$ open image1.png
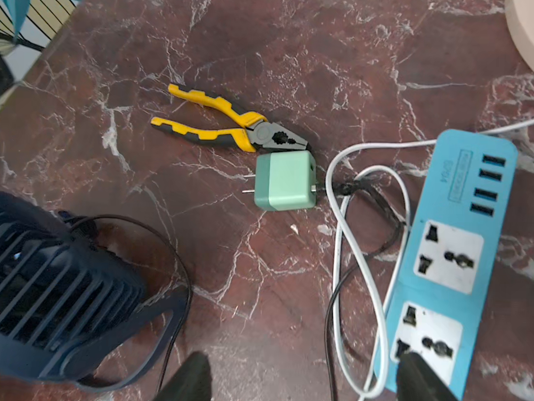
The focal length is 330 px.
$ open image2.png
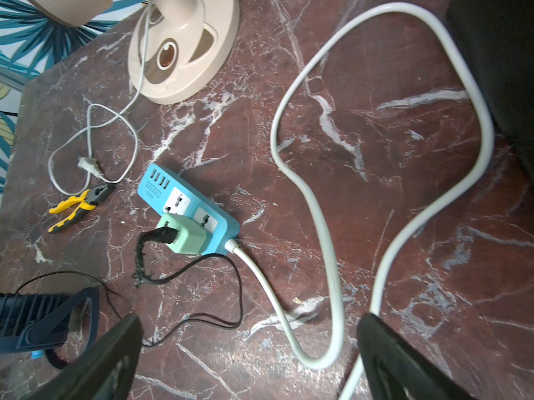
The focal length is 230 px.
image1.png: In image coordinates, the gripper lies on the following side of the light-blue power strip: left.
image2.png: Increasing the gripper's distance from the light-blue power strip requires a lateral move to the right.
